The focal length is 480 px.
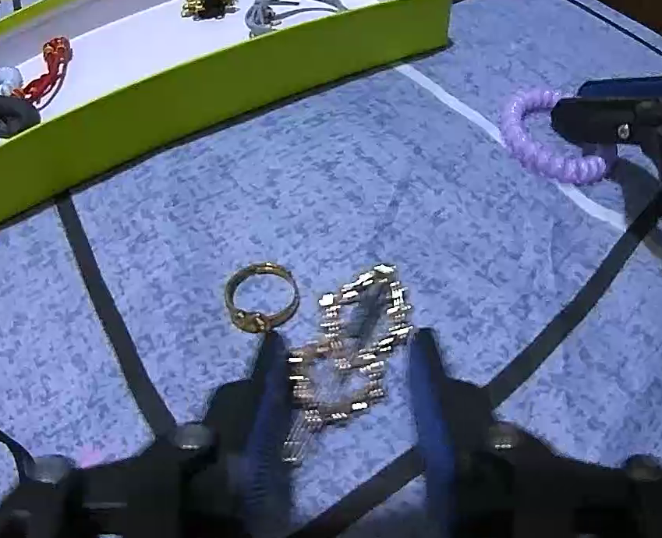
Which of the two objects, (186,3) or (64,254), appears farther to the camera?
(186,3)

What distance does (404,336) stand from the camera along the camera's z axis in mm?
130

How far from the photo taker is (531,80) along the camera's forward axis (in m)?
0.20

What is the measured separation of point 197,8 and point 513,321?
0.741 feet

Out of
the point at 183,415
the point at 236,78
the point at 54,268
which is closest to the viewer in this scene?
the point at 183,415

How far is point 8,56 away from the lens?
225 millimetres

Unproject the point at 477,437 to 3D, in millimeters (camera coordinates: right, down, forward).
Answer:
(26, 31, 81)

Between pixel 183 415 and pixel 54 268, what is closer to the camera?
pixel 183 415

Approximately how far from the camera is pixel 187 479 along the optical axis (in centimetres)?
7.3

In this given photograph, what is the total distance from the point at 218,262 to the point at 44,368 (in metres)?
0.07

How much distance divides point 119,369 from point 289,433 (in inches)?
2.05

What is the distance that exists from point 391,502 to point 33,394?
106 mm

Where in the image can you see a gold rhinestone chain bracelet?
(352, 348)

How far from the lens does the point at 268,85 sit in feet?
0.59

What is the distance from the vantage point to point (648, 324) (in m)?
0.12

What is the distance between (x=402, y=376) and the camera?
0.408 ft

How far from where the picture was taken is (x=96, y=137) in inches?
6.14

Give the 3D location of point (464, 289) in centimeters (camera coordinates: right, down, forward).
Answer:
(3.9, 0.7, 13.9)

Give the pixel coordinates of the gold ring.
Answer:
(260,297)
